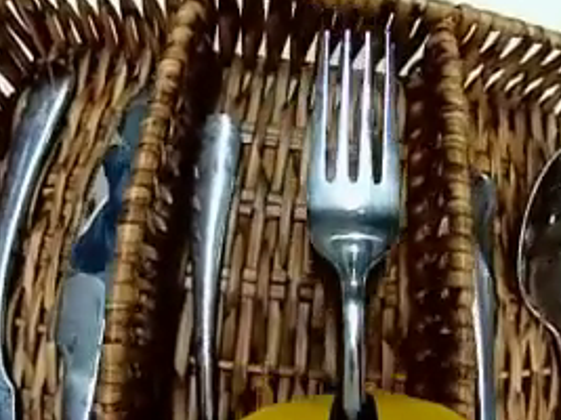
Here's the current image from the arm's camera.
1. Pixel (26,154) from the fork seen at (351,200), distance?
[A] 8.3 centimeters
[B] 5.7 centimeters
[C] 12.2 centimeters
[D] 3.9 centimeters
[C] 12.2 centimeters
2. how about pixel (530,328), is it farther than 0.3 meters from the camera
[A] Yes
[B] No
[B] No
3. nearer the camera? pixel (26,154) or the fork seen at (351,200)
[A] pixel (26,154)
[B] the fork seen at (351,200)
[B] the fork seen at (351,200)
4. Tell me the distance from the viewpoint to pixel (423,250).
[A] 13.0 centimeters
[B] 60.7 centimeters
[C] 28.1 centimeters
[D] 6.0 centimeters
[A] 13.0 centimeters
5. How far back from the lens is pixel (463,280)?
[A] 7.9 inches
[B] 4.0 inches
[B] 4.0 inches
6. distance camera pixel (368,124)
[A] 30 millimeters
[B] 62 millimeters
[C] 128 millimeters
[C] 128 millimeters
